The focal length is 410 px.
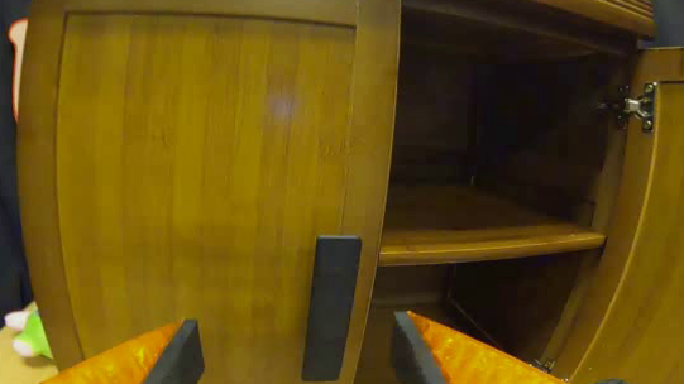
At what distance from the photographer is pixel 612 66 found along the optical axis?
0.361m

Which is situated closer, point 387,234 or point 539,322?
point 387,234

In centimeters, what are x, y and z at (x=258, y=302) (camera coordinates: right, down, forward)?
(-6.2, 10.0, 30.2)

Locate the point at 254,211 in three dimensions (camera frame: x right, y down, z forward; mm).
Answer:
(-61, 16, 280)

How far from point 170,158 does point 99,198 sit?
0.216 ft

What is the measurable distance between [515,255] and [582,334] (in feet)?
0.624

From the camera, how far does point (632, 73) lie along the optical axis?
33.2 centimetres

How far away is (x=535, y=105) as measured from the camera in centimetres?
52.1

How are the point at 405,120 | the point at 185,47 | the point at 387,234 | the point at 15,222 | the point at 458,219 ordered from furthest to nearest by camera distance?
the point at 15,222, the point at 405,120, the point at 458,219, the point at 387,234, the point at 185,47

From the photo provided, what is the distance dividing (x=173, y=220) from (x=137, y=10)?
6.67 inches

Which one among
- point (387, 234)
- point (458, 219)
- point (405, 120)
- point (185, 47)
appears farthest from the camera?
point (405, 120)

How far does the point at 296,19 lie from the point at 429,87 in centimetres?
42.6

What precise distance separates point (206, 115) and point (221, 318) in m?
0.182

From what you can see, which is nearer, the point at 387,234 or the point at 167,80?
the point at 167,80

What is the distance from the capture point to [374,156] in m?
0.284

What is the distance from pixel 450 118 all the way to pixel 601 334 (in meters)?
0.452

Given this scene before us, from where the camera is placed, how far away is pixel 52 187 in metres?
0.242

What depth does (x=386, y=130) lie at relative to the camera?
281mm

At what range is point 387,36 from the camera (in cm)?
26.2

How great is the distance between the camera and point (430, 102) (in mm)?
639

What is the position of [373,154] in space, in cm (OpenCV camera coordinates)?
(2.3, -2.9, 28.4)

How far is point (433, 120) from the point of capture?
2.131ft
